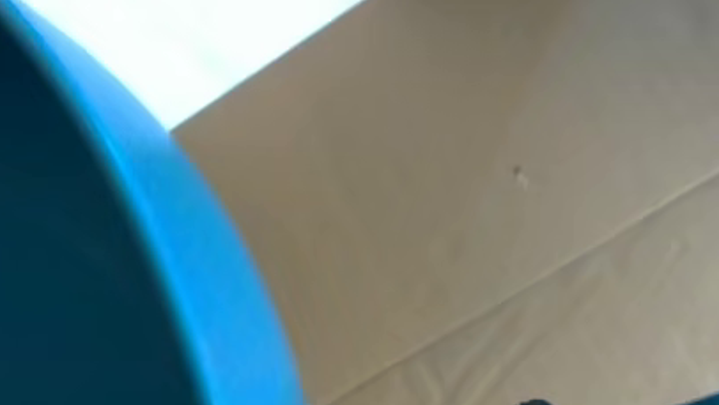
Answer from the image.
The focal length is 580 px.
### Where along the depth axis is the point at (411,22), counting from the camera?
It's roughly 70.9 cm from the lens.

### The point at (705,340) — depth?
57.9 cm, roughly.

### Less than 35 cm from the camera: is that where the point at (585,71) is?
no

